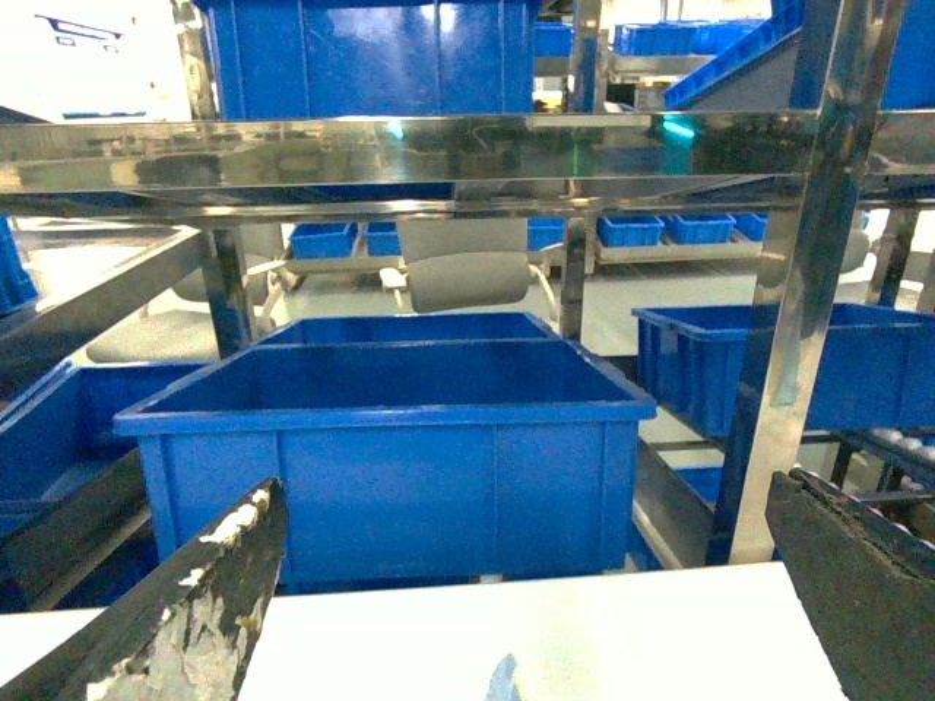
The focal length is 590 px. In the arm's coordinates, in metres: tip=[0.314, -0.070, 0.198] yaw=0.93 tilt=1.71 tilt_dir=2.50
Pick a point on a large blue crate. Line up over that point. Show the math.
Large blue crate: at (482, 456)
Going straight down, the gripper lands: below the image
Gap right in the image ~ -0.007 m
Gap up in the image ~ 0.360 m
Image right, in the arm's axes = (cos(yaw), sin(yaw)) = (cos(0.93), sin(0.93)) = (0.598, 0.802)
Image up, in the arm's axes = (-sin(yaw), cos(yaw)) = (-0.802, 0.598)
Move = gap right * image right + gap up * image up = -0.007 * (0.598, 0.802) + 0.360 * (-0.802, 0.598) = (-0.293, 0.210) m
New position = tip + move = (0.314, -0.070) + (-0.293, 0.210) = (0.021, 0.140) m
Distance to move = sqrt((-0.293)**2 + 0.210**2) = 0.360 m
Lined up already (within 0.02 m)? 0.360 >= 0.02, so no
